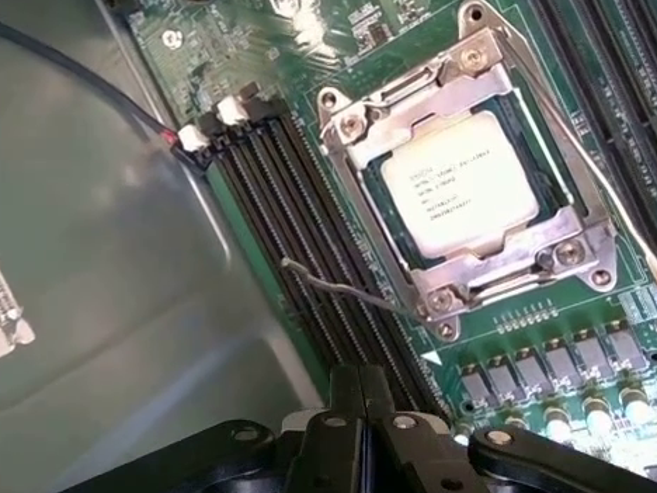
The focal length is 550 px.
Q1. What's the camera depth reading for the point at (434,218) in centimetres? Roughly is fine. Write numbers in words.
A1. Nineteen centimetres

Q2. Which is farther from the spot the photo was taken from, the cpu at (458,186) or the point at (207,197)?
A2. The point at (207,197)

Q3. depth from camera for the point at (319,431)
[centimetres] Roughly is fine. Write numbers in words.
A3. Eleven centimetres

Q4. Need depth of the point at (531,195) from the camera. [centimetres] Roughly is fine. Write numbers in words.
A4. Eighteen centimetres

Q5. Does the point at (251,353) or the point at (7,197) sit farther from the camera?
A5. The point at (251,353)

